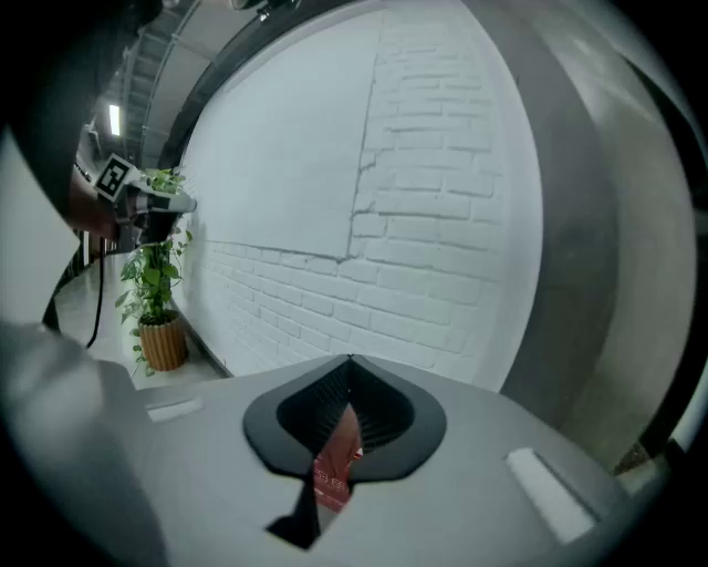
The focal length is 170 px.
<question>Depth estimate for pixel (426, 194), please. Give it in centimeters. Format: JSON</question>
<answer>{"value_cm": 34.7}</answer>
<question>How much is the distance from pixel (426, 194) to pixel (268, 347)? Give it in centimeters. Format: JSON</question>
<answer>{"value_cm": 77.5}</answer>
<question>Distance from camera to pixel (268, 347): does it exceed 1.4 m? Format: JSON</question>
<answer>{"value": false}</answer>
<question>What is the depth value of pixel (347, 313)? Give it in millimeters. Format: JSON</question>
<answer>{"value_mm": 459}</answer>
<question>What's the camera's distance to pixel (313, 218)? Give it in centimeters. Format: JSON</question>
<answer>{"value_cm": 47.7}</answer>
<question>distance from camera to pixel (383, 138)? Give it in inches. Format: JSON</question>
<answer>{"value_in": 14.6}</answer>
